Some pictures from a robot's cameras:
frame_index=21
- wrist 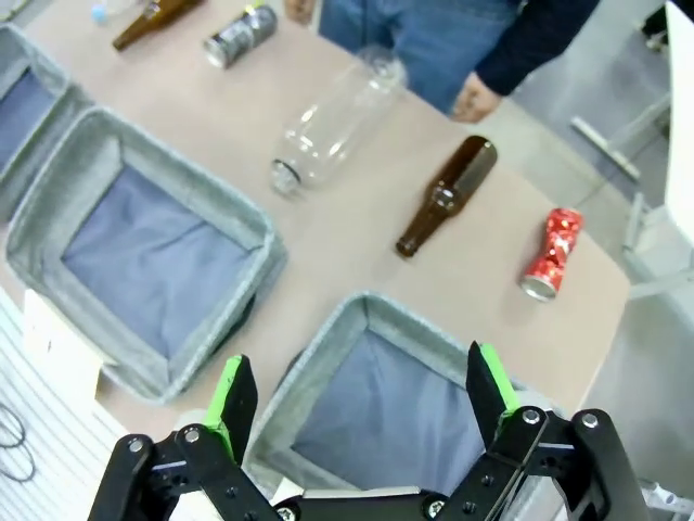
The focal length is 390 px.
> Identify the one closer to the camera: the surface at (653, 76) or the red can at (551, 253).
red can at (551, 253)
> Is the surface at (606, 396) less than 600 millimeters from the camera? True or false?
False
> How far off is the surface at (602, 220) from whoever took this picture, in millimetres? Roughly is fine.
1607
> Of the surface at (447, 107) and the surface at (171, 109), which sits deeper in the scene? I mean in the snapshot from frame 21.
surface at (447, 107)
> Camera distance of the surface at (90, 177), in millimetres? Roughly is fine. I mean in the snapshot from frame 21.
423
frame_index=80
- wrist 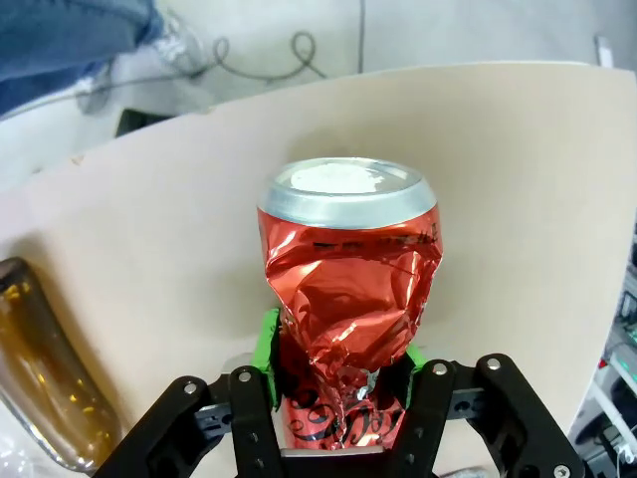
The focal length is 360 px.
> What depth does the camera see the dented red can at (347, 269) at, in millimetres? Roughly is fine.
96
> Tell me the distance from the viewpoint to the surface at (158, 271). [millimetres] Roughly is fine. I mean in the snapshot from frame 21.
436
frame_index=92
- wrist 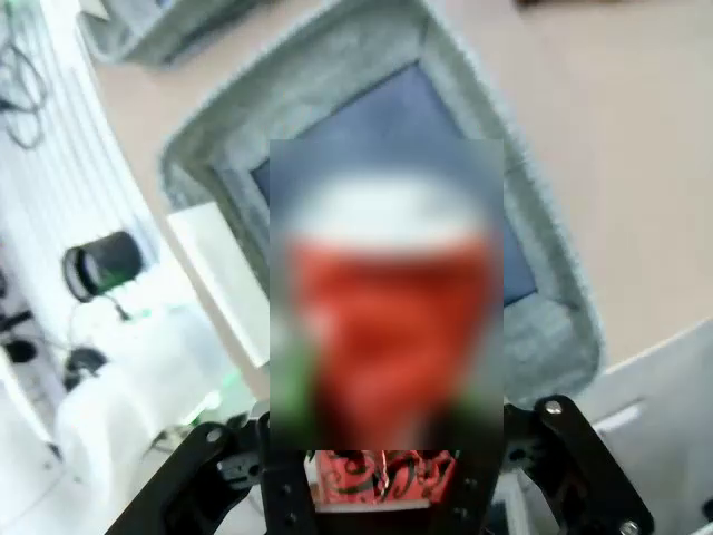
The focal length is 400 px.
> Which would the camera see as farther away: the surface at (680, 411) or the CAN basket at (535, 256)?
surface at (680, 411)
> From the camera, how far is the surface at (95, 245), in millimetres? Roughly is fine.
485
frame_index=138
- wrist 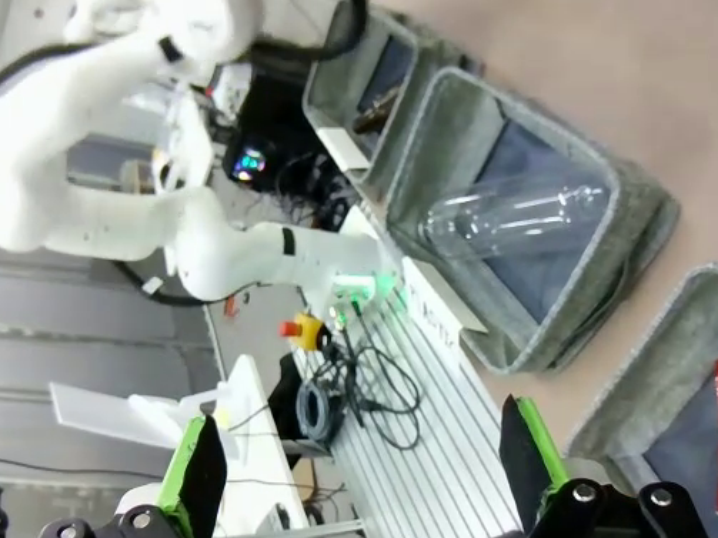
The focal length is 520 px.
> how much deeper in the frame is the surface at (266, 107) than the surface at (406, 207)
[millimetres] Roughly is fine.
1389
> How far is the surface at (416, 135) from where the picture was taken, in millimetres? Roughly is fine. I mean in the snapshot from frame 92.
301
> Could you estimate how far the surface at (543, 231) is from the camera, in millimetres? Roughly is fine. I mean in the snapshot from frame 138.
540
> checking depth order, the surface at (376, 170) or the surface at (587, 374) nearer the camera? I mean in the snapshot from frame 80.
surface at (376, 170)
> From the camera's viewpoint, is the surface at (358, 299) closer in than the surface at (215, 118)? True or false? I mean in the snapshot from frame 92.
True
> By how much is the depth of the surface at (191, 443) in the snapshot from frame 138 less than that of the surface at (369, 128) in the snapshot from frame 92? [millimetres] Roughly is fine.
184
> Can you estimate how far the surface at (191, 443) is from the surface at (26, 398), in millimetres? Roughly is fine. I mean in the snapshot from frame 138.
3866
